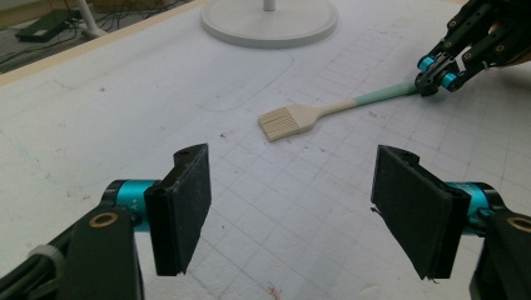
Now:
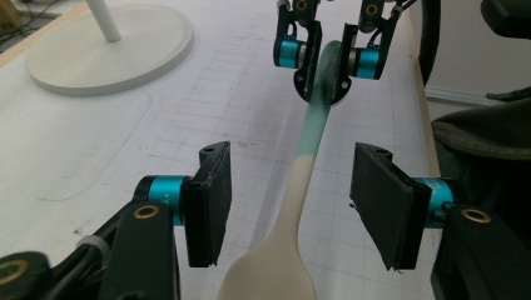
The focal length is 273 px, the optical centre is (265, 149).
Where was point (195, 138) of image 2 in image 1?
[330, 98]
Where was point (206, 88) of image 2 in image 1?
[343, 63]
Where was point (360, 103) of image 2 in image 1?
[502, 112]
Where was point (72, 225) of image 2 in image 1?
[219, 130]
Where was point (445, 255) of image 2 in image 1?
on the gripper
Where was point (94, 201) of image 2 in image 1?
[238, 119]
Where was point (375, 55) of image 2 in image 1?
moved
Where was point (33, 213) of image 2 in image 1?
[191, 113]
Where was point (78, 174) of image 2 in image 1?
[227, 97]
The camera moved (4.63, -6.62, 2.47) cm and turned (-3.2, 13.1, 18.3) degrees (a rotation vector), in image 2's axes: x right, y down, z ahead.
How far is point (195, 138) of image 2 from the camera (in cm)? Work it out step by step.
Same point in image 1: (330, 98)
Lens distortion: small
With the camera's turn undone = (330, 98) rotated by (3.2, -13.1, -18.3) degrees = (246, 75)
Parallax in y = 75 - 138 = -63 px
Pixels from centre = 75 - 149 = -74 px
Depth = (focal length × move down - pixels from centre × move ahead) / parallax = (273 × (-6.62) - (-74) × 2.47) / (-63) = (-1807.26 - (-182.78)) / (-63) = -1624.48 / (-63) = 25.8 cm
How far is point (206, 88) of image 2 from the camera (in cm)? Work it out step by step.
Same point in image 1: (343, 63)
Lens distortion: small
With the camera's turn undone = (343, 63) rotated by (3.2, -13.1, -18.3) degrees = (248, 38)
Parallax in y = 38 - 88 = -50 px
Pixels from centre = 38 - 149 = -111 px
Depth = (focal length × move down - pixels from centre × move ahead) / parallax = (273 × (-6.62) - (-111) × 2.47) / (-50) = (-1807.26 - (-274.17)) / (-50) = -1533.09 / (-50) = 30.7 cm
